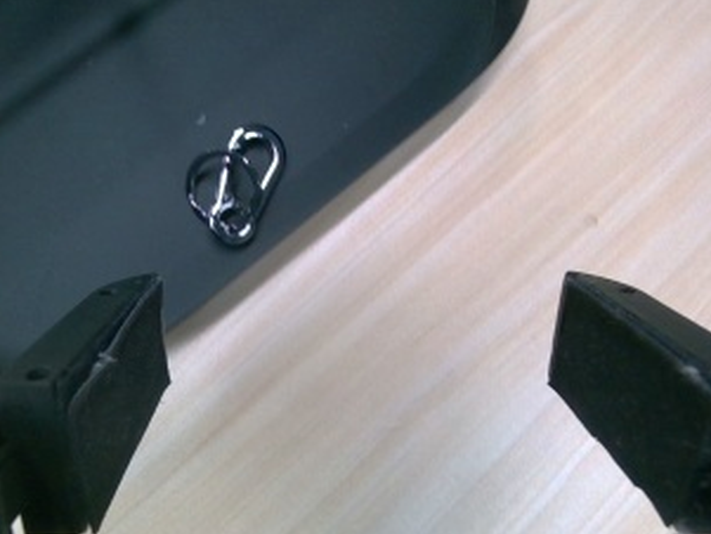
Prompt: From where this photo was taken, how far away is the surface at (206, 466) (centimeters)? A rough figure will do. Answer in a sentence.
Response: Measured from the camera, the surface at (206, 466) is 18 cm away.

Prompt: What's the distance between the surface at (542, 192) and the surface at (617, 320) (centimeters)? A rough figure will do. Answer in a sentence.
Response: The estimated distance from the surface at (617, 320) to the surface at (542, 192) is 16 cm.

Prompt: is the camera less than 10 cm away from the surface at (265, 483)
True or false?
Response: false

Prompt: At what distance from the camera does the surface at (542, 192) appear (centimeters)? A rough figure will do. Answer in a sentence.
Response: In camera coordinates, the surface at (542, 192) has a depth of 23 cm.

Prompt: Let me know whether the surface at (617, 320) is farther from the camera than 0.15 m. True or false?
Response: false

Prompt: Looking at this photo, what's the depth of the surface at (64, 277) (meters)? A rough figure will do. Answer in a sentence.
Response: The surface at (64, 277) appears at a camera distance of 0.18 m.

